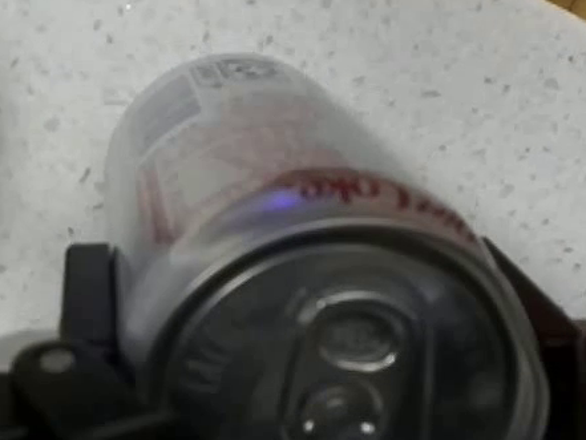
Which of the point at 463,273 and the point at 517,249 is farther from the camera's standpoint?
the point at 517,249

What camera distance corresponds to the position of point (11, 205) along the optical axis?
0.722ft

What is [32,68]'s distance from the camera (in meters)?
0.210

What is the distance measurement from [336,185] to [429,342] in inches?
0.97

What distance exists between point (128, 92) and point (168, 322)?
3.86 inches

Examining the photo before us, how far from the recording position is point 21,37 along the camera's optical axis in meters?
0.208

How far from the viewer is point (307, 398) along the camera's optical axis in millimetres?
139

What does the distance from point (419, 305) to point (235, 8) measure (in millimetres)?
103

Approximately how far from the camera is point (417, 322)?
0.451 ft

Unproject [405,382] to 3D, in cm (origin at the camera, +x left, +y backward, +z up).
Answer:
(-1.5, -14.1, -2.2)

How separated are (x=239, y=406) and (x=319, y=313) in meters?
0.018

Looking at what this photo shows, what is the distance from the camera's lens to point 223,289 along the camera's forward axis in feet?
0.427

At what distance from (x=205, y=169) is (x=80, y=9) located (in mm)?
75

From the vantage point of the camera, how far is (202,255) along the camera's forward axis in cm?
13.2

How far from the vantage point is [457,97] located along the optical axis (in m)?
0.235

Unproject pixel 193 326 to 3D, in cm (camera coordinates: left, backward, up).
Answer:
(1.4, -13.2, -1.4)

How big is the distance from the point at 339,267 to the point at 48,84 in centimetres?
10.7

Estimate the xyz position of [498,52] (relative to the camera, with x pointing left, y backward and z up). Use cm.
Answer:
(-4.6, -23.3, 3.8)

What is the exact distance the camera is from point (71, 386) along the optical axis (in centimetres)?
11.2
